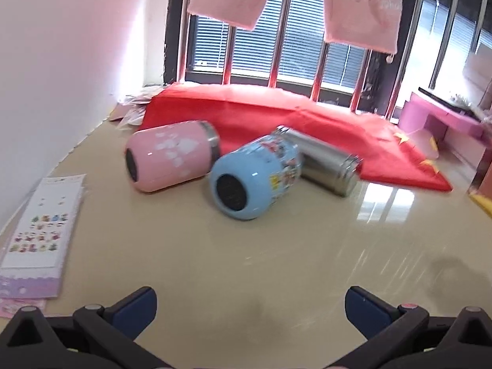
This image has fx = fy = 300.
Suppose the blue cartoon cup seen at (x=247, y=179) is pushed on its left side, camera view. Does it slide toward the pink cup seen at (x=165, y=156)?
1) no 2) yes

1) no

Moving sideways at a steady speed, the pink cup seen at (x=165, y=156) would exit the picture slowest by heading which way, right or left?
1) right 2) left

1) right

